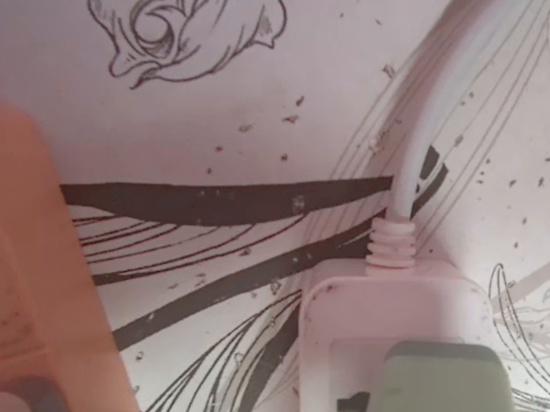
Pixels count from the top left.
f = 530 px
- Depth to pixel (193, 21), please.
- 160 millimeters.
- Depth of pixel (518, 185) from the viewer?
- 151 millimeters.
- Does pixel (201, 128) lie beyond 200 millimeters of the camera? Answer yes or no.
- No.
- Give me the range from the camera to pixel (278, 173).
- 158 millimeters.
